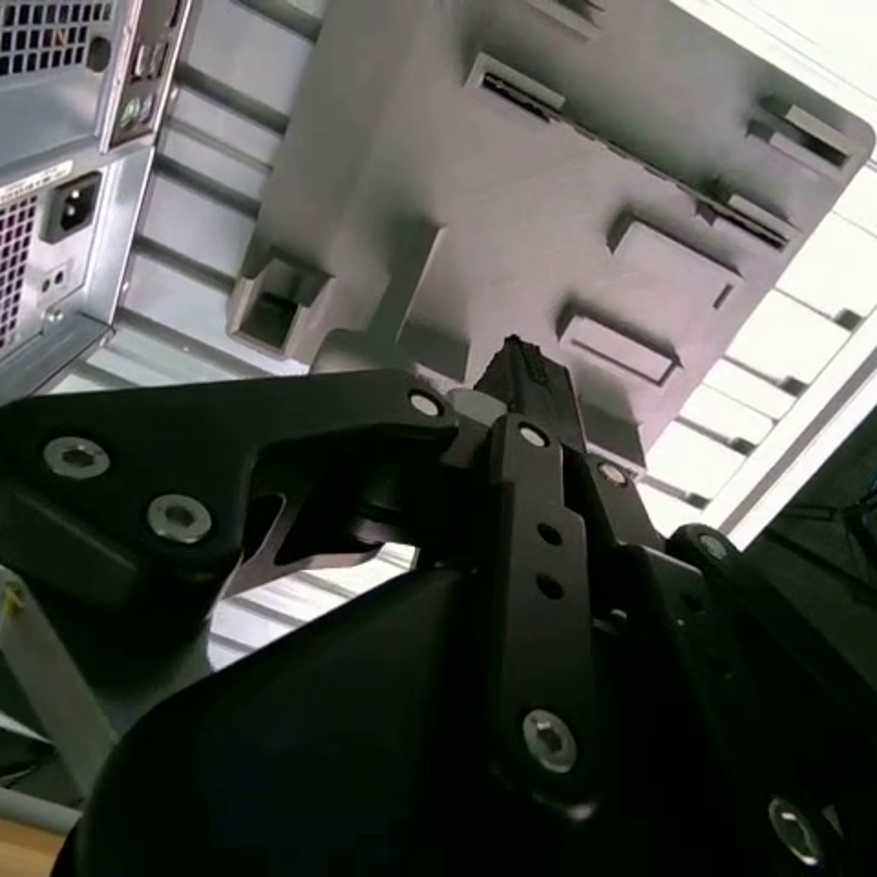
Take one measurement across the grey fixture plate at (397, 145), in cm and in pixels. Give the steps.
Physical span ≈ 22.3 cm
Edges: (287, 131), (792, 258)
Span in pixels = √((792 − 287)² + (258 − 131)²) = 521 px
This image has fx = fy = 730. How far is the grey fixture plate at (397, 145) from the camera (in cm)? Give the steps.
Distance = focal length × physical span ÷ span in pixels = 730 × 22.3 ÷ 521 = 31.2 cm
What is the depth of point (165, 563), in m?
0.07
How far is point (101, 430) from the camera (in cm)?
8.0
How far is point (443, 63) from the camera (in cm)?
28.2
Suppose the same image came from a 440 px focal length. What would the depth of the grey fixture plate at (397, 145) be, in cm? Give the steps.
Distance = focal length × physical span ÷ span in pixels = 440 × 22.3 ÷ 521 = 18.8 cm
